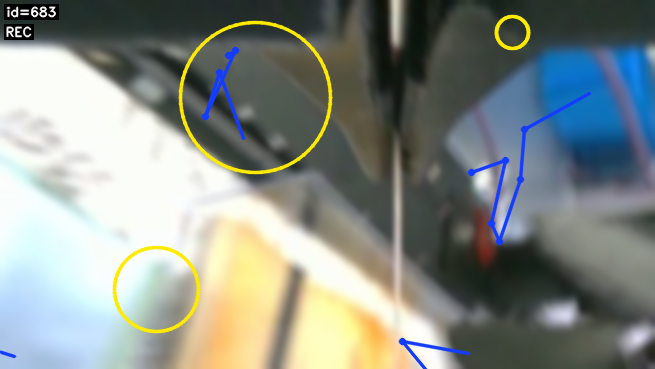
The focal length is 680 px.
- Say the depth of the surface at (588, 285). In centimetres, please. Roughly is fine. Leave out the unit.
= 16
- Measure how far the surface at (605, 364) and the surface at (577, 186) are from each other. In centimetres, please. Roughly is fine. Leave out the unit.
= 77
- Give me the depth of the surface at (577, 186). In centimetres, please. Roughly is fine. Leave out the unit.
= 93
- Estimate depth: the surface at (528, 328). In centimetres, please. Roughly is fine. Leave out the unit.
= 21
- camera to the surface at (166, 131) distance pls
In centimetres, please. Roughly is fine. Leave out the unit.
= 30
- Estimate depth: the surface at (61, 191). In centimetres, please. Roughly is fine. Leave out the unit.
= 25
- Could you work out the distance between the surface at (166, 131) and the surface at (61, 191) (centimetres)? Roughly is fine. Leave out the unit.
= 6
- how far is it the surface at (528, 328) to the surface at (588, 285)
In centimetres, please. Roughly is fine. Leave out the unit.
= 5
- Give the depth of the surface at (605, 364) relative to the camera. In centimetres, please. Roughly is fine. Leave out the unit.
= 21
